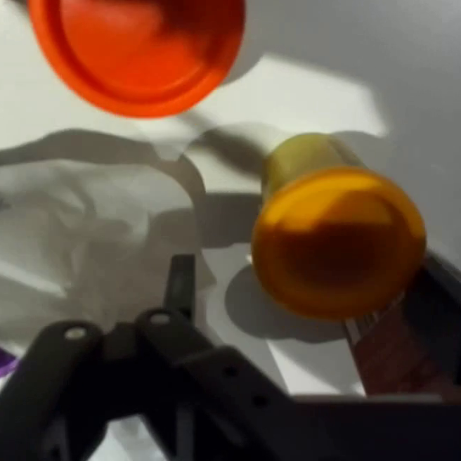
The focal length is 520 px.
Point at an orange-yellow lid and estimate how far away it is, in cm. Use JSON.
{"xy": [338, 233], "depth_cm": 15.3}
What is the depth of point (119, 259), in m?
0.168
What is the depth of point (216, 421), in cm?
8.5
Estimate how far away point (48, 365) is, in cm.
10.2
